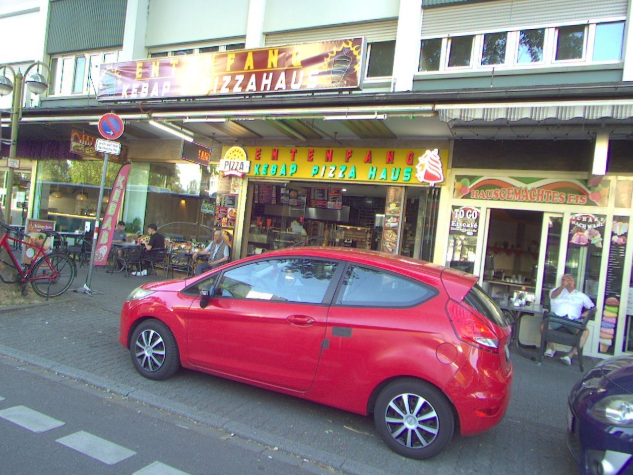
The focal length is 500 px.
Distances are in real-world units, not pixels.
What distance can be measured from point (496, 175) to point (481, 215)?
2.32ft

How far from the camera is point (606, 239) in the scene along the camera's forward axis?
8.56 metres

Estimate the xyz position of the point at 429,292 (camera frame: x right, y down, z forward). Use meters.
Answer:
(0.87, 0.41, 4.04)

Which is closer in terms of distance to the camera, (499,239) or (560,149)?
(560,149)

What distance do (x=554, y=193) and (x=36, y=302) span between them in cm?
848

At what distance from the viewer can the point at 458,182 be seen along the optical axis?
9.46 meters

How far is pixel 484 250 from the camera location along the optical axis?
30.3ft

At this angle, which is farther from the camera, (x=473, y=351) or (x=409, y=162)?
(x=409, y=162)

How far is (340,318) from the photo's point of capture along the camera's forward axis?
4.07 m

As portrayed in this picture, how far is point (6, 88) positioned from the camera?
383 inches

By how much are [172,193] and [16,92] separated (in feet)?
16.2

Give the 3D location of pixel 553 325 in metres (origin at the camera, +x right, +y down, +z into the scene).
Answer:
(3.57, 1.30, 8.09)

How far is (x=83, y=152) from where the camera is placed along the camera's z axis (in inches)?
443

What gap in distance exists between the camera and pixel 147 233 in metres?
12.9

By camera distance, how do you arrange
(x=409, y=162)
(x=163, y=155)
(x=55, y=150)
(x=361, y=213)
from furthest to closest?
(x=361, y=213) > (x=55, y=150) > (x=163, y=155) > (x=409, y=162)

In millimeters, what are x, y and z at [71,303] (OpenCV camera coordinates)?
(-3784, 983, 7275)

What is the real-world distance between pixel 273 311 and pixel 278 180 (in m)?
6.86

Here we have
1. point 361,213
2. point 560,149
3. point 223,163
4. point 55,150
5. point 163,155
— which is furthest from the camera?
point 361,213

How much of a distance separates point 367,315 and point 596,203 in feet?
20.4

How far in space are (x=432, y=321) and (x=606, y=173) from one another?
4.87 m

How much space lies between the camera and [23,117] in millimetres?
11178

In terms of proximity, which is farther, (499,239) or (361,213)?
(361,213)

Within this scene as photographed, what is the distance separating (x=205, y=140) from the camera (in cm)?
1169
